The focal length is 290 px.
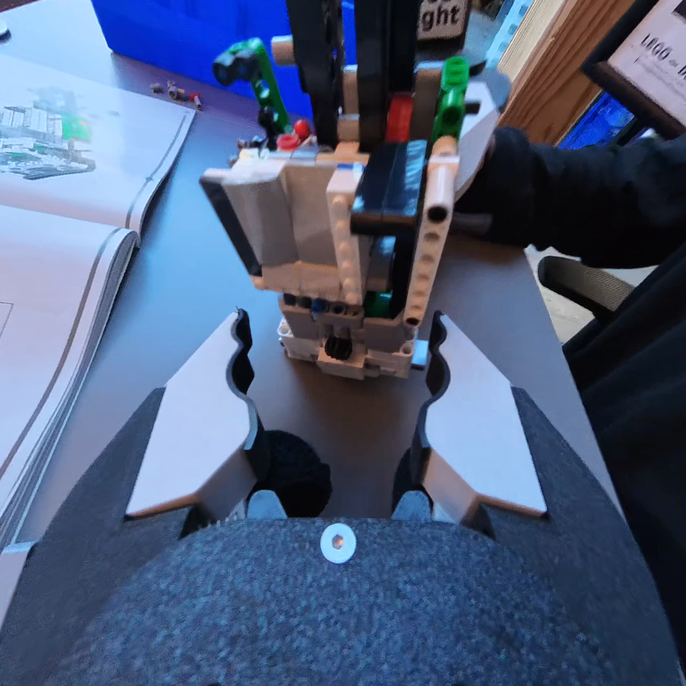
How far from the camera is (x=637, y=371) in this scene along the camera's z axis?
26.6 centimetres

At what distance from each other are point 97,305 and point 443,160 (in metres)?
0.178

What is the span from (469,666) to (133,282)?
219 mm

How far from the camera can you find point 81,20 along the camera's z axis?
313 millimetres

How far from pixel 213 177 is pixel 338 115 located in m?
0.045

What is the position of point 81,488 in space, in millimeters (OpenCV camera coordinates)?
(-55, 31, 61)

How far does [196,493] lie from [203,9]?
416mm

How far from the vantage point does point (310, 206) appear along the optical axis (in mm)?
89

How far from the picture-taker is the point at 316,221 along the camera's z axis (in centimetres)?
9.2

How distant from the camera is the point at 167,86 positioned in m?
0.298

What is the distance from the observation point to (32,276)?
148 mm

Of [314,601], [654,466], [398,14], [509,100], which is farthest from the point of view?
[509,100]

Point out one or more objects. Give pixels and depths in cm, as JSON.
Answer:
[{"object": "black office chair", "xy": [582, 287], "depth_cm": 41.2}, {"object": "blue plastic storage bin", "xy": [193, 40], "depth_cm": 29.0}]

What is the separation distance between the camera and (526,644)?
0.040 metres

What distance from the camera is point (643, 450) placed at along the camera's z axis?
241 millimetres

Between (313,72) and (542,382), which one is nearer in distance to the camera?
(313,72)

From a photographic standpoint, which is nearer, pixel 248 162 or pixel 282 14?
pixel 248 162

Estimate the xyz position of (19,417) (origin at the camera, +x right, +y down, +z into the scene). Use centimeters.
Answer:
(-14.3, 3.3, 12.7)
